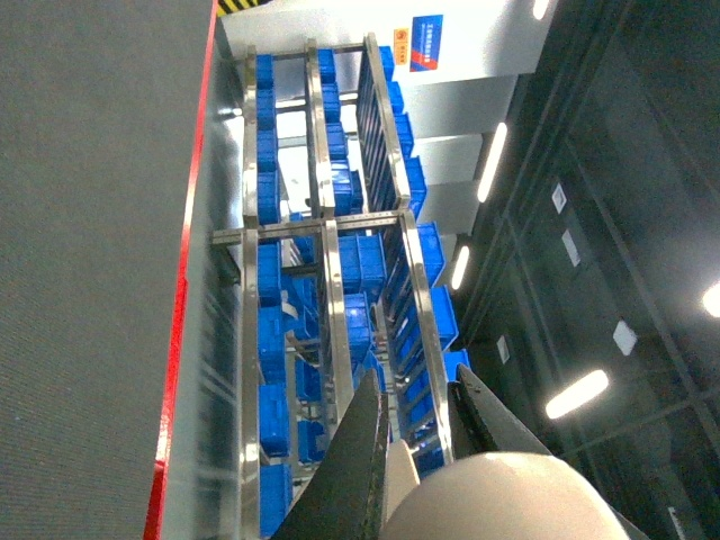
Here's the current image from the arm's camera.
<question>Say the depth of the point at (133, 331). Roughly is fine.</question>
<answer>Somewhere near 17 in.</answer>
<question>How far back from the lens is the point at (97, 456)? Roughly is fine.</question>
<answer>Around 14 in.</answer>
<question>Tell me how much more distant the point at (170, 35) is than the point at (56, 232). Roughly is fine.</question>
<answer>The point at (170, 35) is 12 in farther back.</answer>
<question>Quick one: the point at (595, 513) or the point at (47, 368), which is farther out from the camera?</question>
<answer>The point at (47, 368) is deeper.</answer>
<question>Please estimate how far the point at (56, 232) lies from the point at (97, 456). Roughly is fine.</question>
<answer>I'd say 7 in.</answer>
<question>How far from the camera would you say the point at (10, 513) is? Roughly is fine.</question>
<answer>It's roughly 11 in from the lens.</answer>
